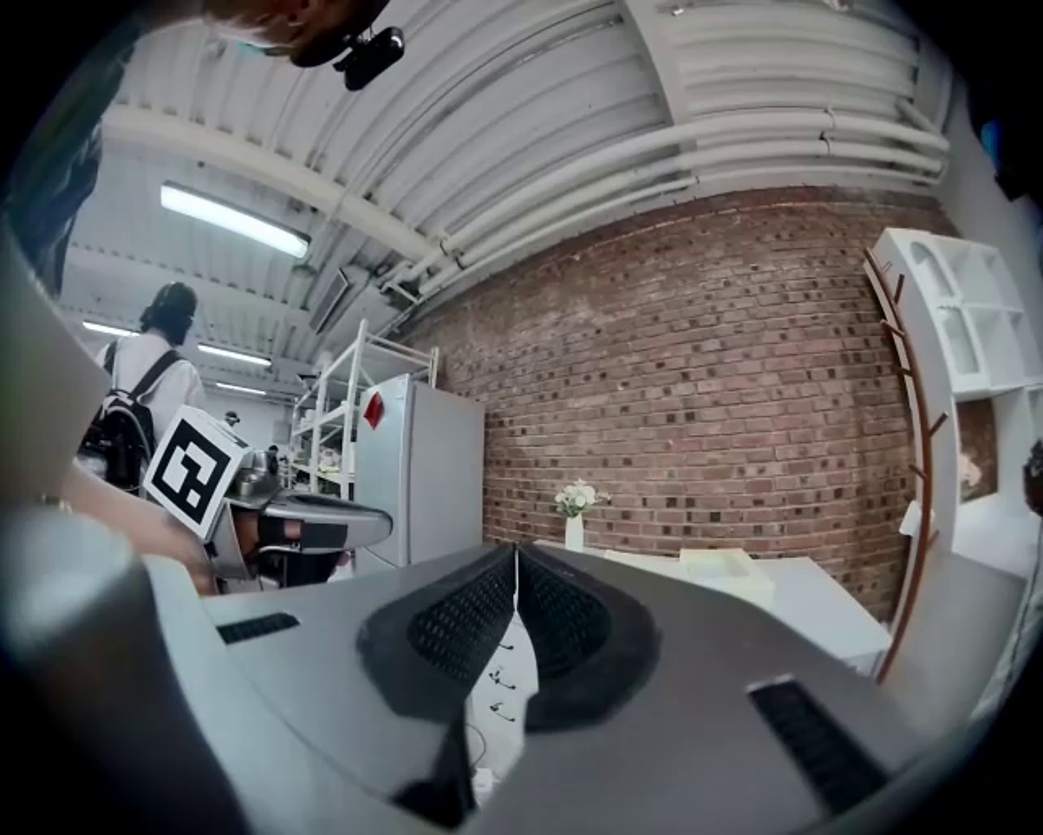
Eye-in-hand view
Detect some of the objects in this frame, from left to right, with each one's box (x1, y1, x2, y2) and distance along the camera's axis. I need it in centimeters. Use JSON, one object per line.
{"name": "white metal shelving rack", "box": [290, 320, 438, 499], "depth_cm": 140.0}
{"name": "white refrigerator", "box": [354, 375, 484, 576], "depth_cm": 100.0}
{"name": "white flower vase", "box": [566, 515, 583, 553], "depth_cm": 93.5}

